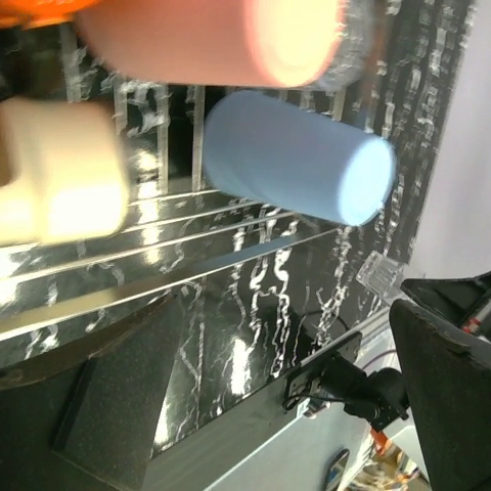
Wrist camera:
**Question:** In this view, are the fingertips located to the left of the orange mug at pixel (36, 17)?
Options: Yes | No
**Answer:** No

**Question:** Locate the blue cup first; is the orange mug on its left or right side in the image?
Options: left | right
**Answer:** left

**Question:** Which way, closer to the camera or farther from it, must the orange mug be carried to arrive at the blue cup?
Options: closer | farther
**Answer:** farther

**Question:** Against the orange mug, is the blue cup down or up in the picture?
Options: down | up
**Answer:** down

